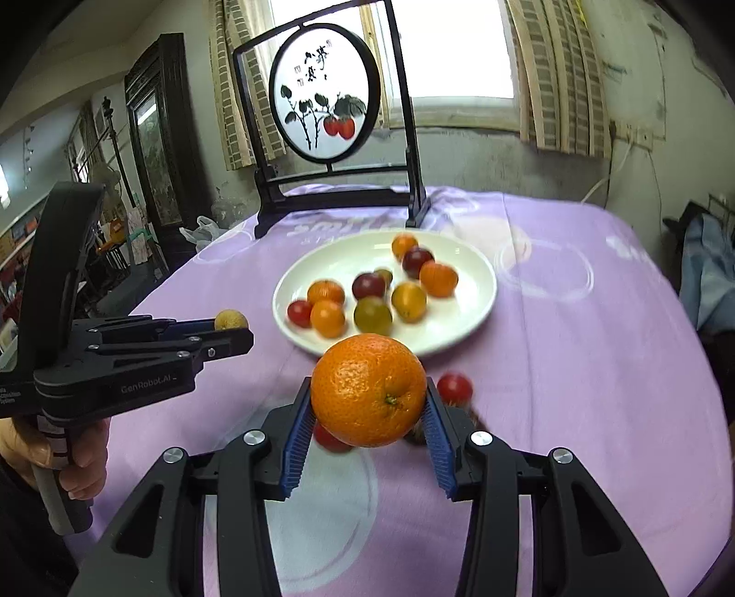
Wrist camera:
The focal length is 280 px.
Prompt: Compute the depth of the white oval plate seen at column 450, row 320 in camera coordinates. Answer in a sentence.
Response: Looking through the camera, the white oval plate seen at column 450, row 320 is about 11.3 in away.

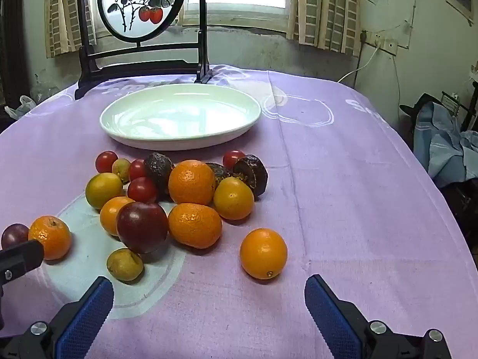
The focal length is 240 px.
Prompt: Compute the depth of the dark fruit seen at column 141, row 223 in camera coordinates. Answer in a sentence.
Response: Looking through the camera, the dark fruit seen at column 141, row 223 is about 6.6 in away.

